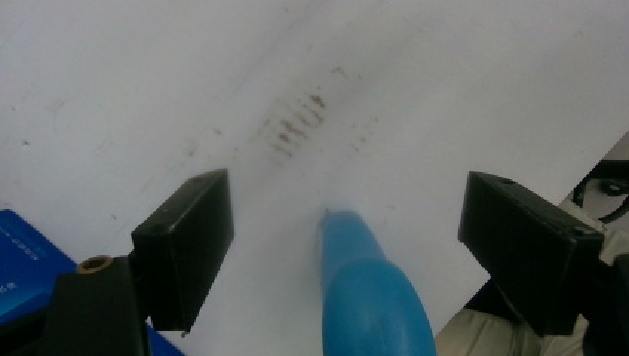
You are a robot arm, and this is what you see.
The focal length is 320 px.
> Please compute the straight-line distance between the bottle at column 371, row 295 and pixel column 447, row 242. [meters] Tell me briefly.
0.188 metres
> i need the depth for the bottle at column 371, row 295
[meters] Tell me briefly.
The depth is 0.147 metres.
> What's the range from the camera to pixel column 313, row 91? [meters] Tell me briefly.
Close to 0.292 metres.
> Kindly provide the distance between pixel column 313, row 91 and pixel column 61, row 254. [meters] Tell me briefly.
My estimate is 0.276 metres.
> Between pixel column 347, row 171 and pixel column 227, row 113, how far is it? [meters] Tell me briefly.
Straight line: 0.121 metres.
